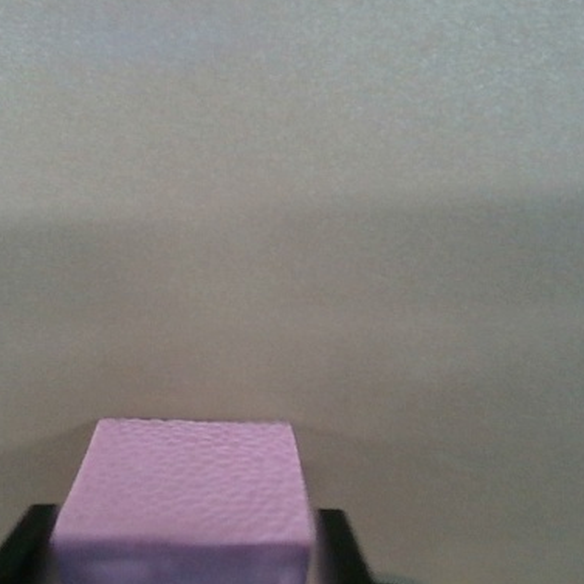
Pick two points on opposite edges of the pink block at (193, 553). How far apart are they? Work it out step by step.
Real span ≈ 5.6 cm
Endpoints: (54, 553), (309, 553)
Span in the image = 309 - 54 = 255 px
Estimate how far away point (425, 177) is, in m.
0.162
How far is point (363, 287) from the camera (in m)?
0.171
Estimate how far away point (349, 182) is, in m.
0.162
